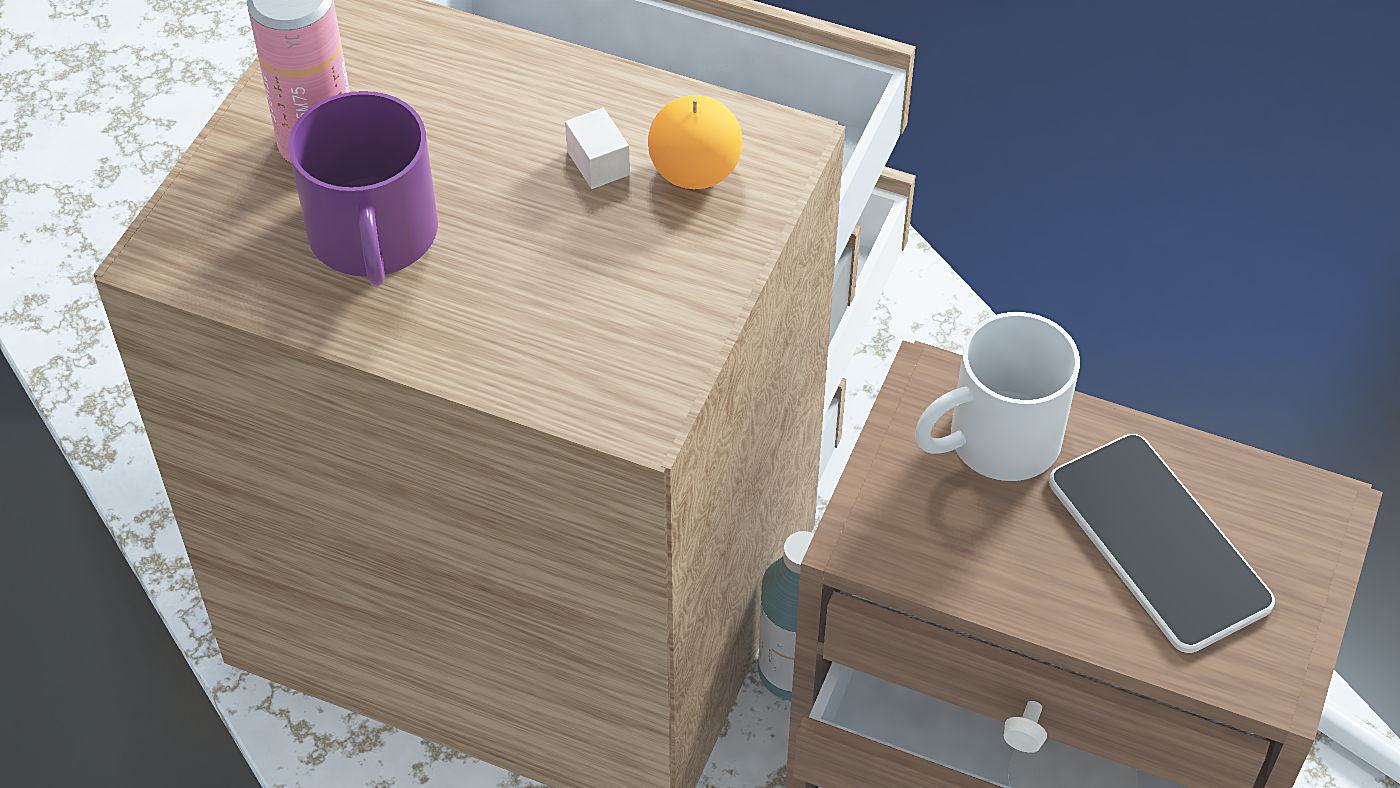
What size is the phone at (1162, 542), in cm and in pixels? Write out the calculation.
True span ≈ 15.5 cm
Edges: (1091, 451), (1233, 632)
Span in pixels = √((1233 − 1091)² + (632 − 451)²) = 230 px
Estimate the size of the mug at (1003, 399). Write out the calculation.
True span ≈ 11.0 cm
Edges: (975, 470), (1038, 315)
Span in pixels = √((1038 − 975)² + (470 − 315)²) = 167 px
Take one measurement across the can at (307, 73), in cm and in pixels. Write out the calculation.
True span ≈ 5.2 cm
Edges: (264, 83), (344, 65)
Span in pixels = √((344 − 264)² + (83 − 65)²) = 82 px
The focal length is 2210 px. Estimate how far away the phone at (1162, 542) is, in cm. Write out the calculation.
Depth = focal length × true span / span in pixels = 2210 × 15.5 / 230 = 148.9 cm
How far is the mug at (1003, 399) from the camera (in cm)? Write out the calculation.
Depth = focal length × true span / span in pixels = 2210 × 11.0 / 167 = 145.6 cm
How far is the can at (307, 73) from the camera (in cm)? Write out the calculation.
Depth = focal length × true span / span in pixels = 2210 × 5.2 / 82 = 140.1 cm
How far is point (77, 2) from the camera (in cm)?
226.4
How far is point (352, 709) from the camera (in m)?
1.768
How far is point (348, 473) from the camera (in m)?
1.475
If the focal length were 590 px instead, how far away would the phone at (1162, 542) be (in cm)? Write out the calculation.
Depth = focal length × true span / span in pixels = 590 × 15.5 / 230 = 39.8 cm
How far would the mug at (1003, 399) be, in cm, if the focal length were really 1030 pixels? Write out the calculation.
Depth = focal length × true span / span in pixels = 1030 × 11.0 / 167 = 67.8 cm
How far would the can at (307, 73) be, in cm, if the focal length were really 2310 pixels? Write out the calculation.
Depth = focal length × true span / span in pixels = 2310 × 5.2 / 82 = 146.5 cm
